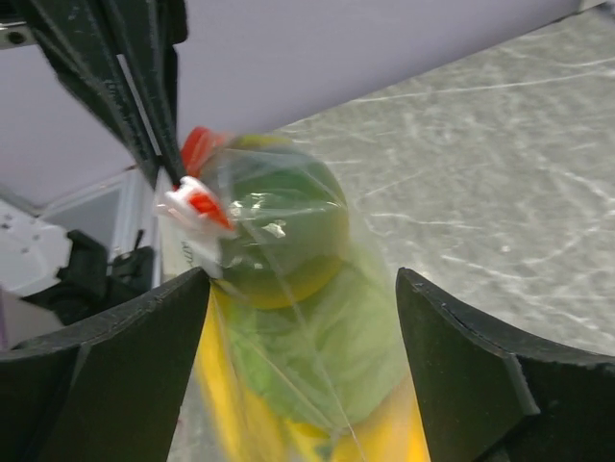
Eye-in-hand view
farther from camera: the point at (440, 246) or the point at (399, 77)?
the point at (399, 77)
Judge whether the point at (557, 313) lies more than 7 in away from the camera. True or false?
true
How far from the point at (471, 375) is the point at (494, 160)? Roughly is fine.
18 in
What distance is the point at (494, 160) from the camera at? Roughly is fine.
19 in
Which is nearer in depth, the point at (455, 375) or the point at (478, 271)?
the point at (455, 375)
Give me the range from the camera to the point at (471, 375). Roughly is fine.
3 in
